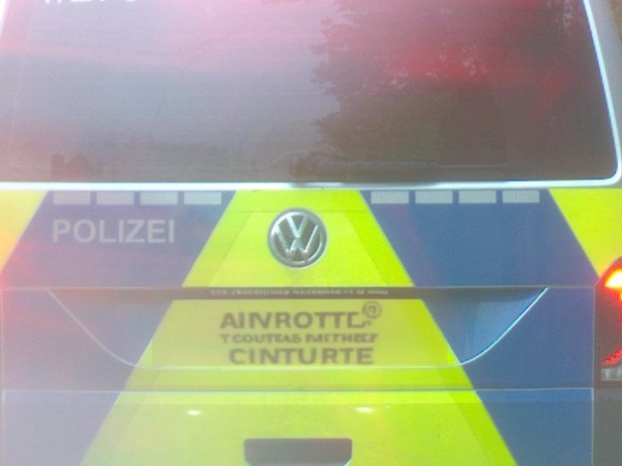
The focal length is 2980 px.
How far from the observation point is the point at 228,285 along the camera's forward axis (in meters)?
7.01

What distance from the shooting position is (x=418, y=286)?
6992 millimetres

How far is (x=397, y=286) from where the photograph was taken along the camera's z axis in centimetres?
700

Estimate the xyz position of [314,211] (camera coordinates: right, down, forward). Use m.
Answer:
(0.01, -0.05, 7.00)

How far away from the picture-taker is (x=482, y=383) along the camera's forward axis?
7.00 m

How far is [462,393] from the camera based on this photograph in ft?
23.0

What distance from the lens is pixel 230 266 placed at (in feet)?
23.0

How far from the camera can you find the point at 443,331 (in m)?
7.03

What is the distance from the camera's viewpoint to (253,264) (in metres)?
7.02

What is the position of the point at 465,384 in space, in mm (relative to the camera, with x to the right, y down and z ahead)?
(363, 354, 7013)

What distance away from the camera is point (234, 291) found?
7005 millimetres
